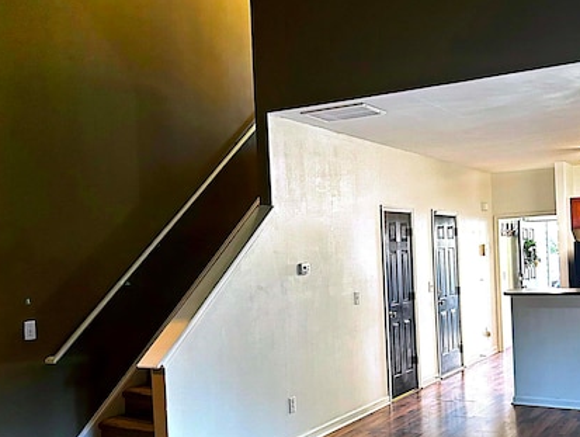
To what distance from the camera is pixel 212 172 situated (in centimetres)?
650

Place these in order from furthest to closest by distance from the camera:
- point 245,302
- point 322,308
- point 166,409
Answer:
point 322,308 → point 245,302 → point 166,409

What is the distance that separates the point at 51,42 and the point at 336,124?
225 cm

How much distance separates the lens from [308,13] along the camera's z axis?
506 centimetres

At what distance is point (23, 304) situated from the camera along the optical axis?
4484 millimetres

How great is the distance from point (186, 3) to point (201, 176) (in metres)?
1.66

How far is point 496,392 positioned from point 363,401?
167 cm

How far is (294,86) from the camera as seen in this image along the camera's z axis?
16.7 ft

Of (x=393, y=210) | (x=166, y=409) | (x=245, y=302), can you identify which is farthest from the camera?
(x=393, y=210)

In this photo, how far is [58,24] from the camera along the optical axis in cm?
504

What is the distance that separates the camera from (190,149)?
6305 millimetres

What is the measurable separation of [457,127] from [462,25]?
1551 millimetres

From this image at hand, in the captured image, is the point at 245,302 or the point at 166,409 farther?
the point at 245,302

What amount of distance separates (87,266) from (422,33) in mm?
2964

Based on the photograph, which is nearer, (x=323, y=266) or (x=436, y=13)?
(x=436, y=13)

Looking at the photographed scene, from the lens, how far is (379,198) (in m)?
6.53

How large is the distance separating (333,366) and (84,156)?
8.77 feet

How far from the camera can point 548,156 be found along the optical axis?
7714mm

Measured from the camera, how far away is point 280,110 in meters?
5.13

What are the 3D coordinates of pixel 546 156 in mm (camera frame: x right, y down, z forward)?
(3082, -741, 7711)

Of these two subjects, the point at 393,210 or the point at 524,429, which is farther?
the point at 393,210

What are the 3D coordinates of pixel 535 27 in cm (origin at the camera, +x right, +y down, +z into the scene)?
(155, -120, 410)

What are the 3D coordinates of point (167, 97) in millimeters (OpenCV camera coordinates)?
(-1104, -1091, 6109)
